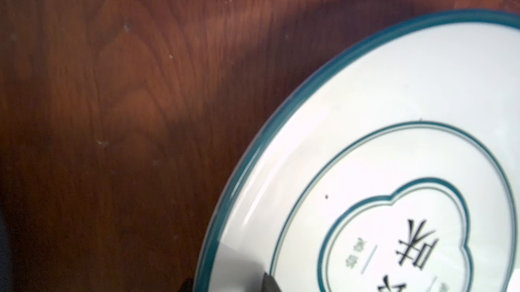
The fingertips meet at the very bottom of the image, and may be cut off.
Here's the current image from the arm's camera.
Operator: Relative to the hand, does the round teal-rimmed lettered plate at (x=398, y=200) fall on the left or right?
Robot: right
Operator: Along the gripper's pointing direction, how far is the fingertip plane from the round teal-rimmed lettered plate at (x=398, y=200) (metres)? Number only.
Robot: 0.027
